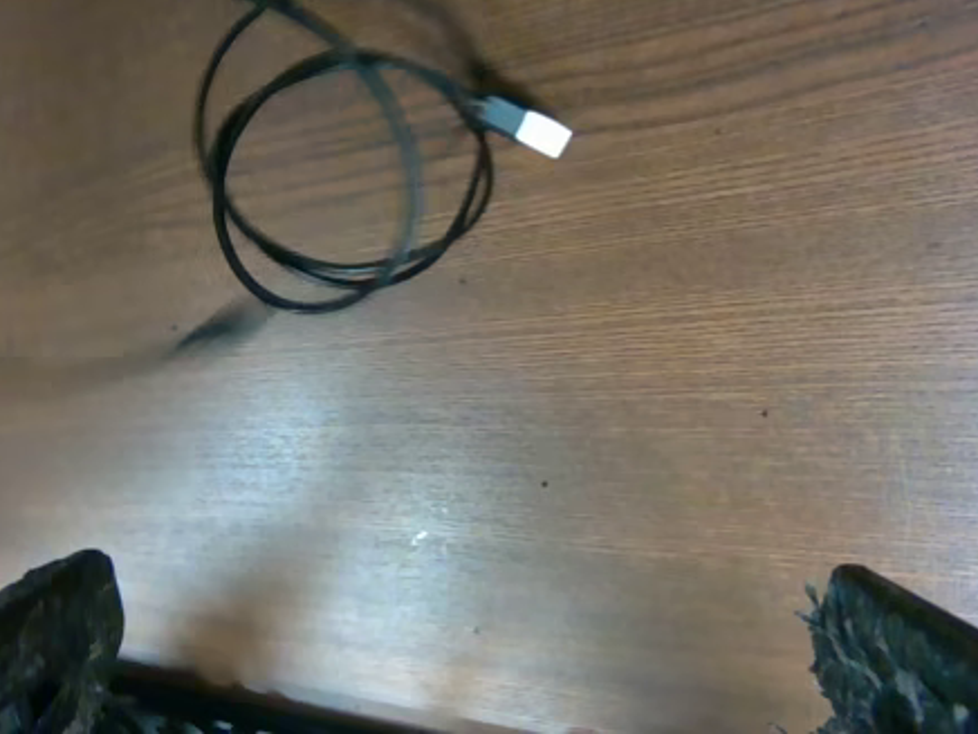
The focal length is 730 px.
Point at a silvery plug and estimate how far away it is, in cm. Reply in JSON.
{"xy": [539, 133], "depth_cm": 27.1}
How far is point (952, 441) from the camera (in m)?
0.25
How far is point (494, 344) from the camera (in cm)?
31.3
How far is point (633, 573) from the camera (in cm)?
32.5
